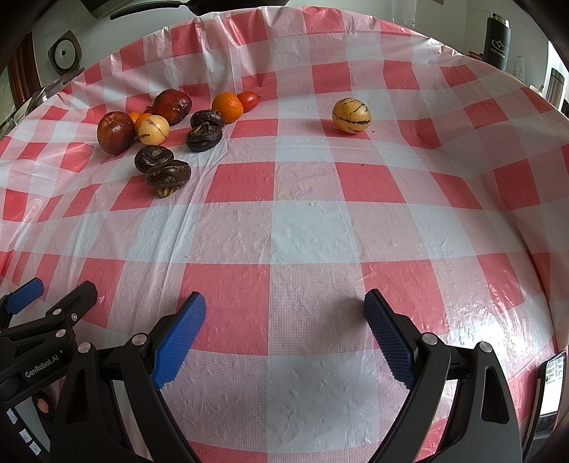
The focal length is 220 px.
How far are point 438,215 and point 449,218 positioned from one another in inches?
0.50

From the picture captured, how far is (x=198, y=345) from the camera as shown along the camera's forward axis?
10.2cm

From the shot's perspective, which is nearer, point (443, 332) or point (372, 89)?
point (443, 332)

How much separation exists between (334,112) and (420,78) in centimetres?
18.3

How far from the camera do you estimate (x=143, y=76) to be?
9.28 inches

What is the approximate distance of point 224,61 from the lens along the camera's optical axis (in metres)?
0.238

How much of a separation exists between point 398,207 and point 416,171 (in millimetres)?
73

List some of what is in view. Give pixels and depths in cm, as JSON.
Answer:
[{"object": "large red apple", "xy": [115, 131], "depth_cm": 20.9}, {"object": "red-and-white checked plastic cloth", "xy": [313, 246], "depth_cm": 14.1}, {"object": "orange", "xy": [228, 105], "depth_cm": 23.6}, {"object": "darker red fruit", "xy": [173, 105], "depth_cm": 25.1}, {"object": "small red fruit", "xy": [247, 100], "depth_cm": 26.9}, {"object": "pale yellow striped fruit", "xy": [154, 129], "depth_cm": 21.3}]

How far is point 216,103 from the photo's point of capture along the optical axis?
0.237 meters

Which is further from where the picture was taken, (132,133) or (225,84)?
(225,84)

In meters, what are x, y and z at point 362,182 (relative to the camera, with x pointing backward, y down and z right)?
(-0.180, -0.047, 0.067)

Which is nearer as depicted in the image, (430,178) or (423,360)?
(423,360)

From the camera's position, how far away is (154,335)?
7.2cm

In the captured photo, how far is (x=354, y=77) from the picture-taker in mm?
250

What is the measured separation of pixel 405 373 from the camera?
6.0 centimetres

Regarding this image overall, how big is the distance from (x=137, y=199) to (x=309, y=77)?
28.0cm

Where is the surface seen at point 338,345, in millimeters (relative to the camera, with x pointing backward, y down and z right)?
(-103, 57, 27)

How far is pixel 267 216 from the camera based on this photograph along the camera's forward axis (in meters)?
0.157
